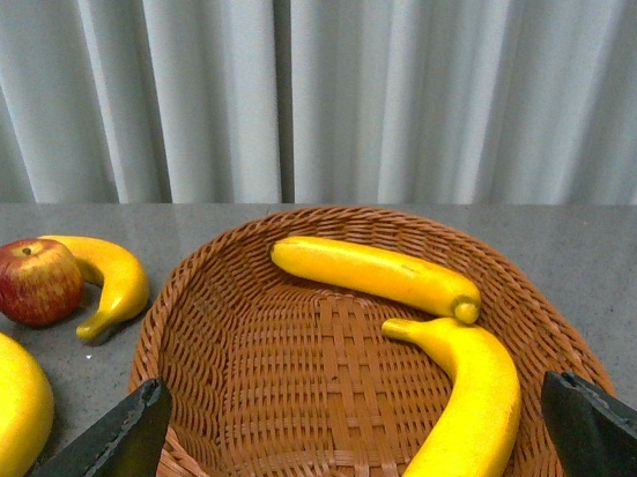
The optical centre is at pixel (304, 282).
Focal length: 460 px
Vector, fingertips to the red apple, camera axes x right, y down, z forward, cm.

[-22.4, -2.9, 26.4]

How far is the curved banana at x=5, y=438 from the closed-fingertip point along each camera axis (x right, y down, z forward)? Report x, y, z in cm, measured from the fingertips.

[-17.0, 6.2, 14.6]

